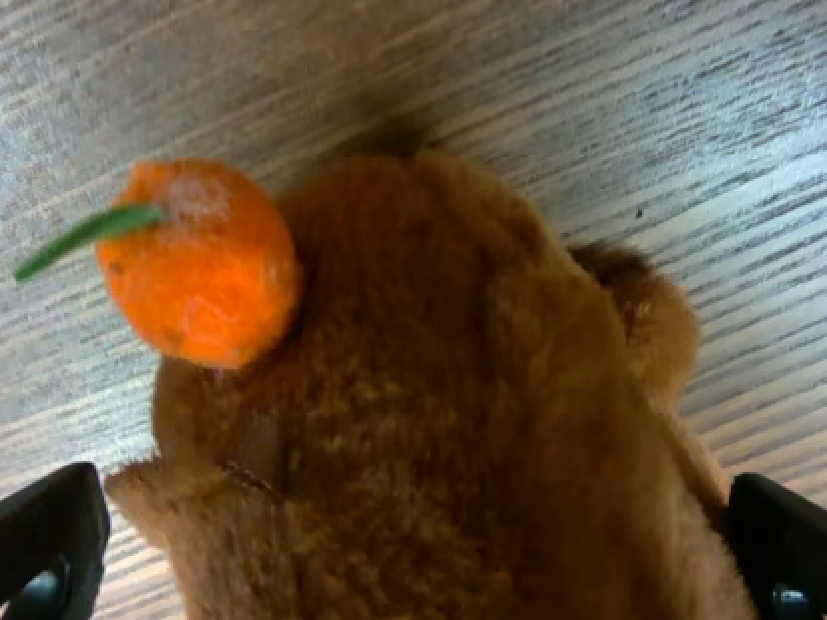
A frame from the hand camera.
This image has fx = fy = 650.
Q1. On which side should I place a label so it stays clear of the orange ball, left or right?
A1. Right.

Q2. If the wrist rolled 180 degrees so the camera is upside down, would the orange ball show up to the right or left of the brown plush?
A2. Right.

